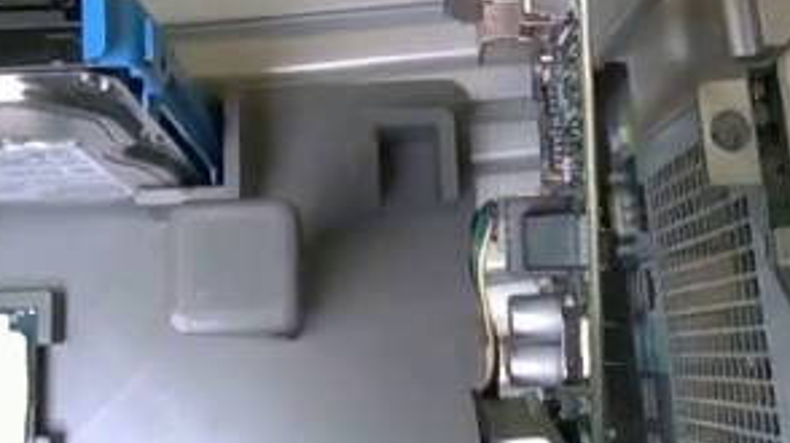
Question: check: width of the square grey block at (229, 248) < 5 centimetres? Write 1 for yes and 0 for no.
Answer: 1

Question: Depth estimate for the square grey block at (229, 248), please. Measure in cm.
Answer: Approximately 23.2 centimetres.

